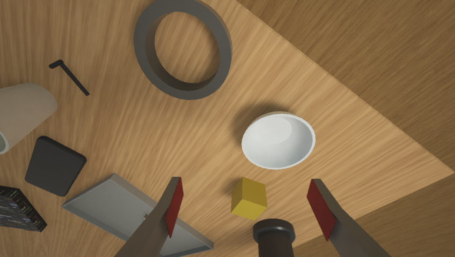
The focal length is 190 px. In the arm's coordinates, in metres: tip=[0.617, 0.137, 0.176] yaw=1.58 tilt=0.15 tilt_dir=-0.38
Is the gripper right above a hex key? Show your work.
Hex key: at (70, 74)
Where the gripper would land: (245, 98)
Gap right in the image ~ -0.218 m
Gap up in the image ~ 0.028 m
Image right, in the arm's axes = (cos(yaw), sin(yaw)) = (cos(1.58), sin(1.58)) = (-0.009, 1.000)
Image up, in the arm's axes = (-sin(yaw), cos(yaw)) = (-1.000, -0.009)
Move = gap right * image right + gap up * image up = -0.218 * (-0.009, 1.000) + 0.028 * (-1.000, -0.009) = (-0.026, -0.218) m
Target = tip + move = (0.617, 0.137) + (-0.026, -0.218) = (0.591, -0.081) m
Length of the move = sqrt((-0.026)**2 + (-0.218)**2) = 0.220 m
Lined up (within 0.02 m)? 0.220 >= 0.02, so no
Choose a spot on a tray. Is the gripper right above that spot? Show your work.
Tray: at (130, 214)
Where the gripper would land: (245, 98)
Gap right in the image ~ -0.242 m
Gap up in the image ~ -0.292 m
Image right, in the arm's axes = (cos(yaw), sin(yaw)) = (cos(1.58), sin(1.58)) = (-0.009, 1.000)
Image up, in the arm's axes = (-sin(yaw), cos(yaw)) = (-1.000, -0.009)
Move = gap right * image right + gap up * image up = -0.242 * (-0.009, 1.000) + (-0.292) * (-1.000, -0.009) = (0.294, -0.239) m
Target = tip + move = (0.617, 0.137) + (0.294, -0.239) = (0.911, -0.102) m
Length of the move = sqrt(0.294**2 + (-0.239)**2) = 0.379 m
Lined up (within 0.02 m)? 0.379 >= 0.02, so no
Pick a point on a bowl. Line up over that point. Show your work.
Bowl: at (278, 140)
Where the gripper would land: (245, 98)
Gap right in the image ~ 0.050 m
Gap up in the image ~ -0.061 m
Image right, in the arm's axes = (cos(yaw), sin(yaw)) = (cos(1.58), sin(1.58)) = (-0.009, 1.000)
Image up, in the arm's axes = (-sin(yaw), cos(yaw)) = (-1.000, -0.009)
Move = gap right * image right + gap up * image up = 0.050 * (-0.009, 1.000) + (-0.061) * (-1.000, -0.009) = (0.061, 0.051) m
Target = tip + move = (0.617, 0.137) + (0.061, 0.051) = (0.678, 0.188) m
Length of the move = sqrt(0.061**2 + 0.051**2) = 0.080 m
Lined up already (within 0.02 m)? 0.080 >= 0.02, so no
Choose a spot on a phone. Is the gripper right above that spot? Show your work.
Phone: at (53, 166)
Where the gripper would land: (245, 98)
Gap right in the image ~ -0.332 m
Gap up in the image ~ -0.141 m
Image right, in the arm's axes = (cos(yaw), sin(yaw)) = (cos(1.58), sin(1.58)) = (-0.009, 1.000)
Image up, in the arm's axes = (-sin(yaw), cos(yaw)) = (-1.000, -0.009)
Move = gap right * image right + gap up * image up = -0.332 * (-0.009, 1.000) + (-0.141) * (-1.000, -0.009) = (0.144, -0.331) m
Target = tip + move = (0.617, 0.137) + (0.144, -0.331) = (0.761, -0.194) m
Length of the move = sqrt(0.144**2 + (-0.331)**2) = 0.361 m
Lined up (within 0.02 m)? 0.361 >= 0.02, so no
